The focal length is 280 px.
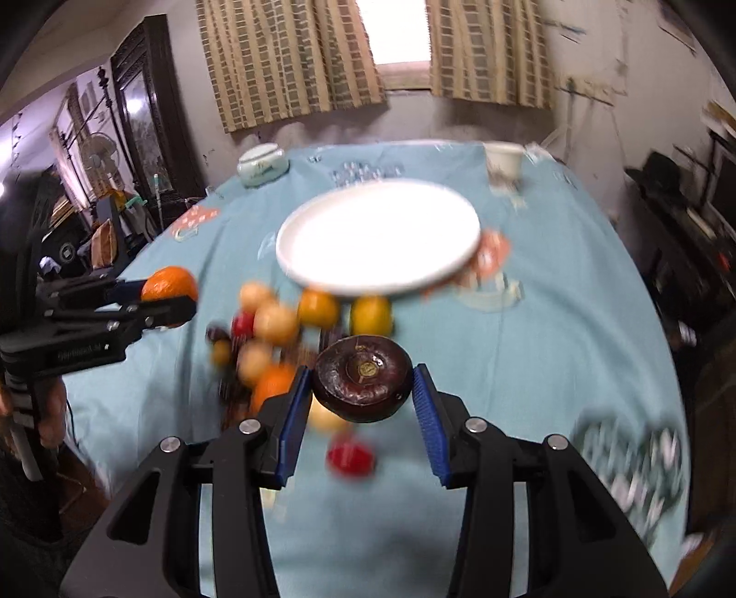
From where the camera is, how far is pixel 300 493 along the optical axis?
6.51 inches

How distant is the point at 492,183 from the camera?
41.7 cm

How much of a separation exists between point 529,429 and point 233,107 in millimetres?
1634

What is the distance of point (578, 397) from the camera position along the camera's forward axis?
0.170 meters

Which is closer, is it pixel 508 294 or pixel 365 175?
pixel 508 294

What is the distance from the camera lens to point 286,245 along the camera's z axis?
352 mm

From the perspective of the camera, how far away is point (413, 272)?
305 millimetres

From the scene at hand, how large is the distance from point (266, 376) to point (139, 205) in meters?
2.113

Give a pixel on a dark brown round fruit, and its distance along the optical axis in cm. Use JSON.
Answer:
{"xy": [363, 376], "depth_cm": 11.1}

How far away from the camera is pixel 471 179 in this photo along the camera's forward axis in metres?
0.475

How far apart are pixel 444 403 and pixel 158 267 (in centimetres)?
55.9

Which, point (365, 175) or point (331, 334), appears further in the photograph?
point (365, 175)

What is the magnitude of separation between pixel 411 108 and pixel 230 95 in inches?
36.18

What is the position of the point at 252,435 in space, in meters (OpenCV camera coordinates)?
(-0.031, 0.037, 0.067)

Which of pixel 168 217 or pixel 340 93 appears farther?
pixel 168 217

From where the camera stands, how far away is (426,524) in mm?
136

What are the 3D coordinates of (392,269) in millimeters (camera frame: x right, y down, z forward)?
(32, -34, 315)

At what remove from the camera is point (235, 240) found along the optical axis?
17.37 inches
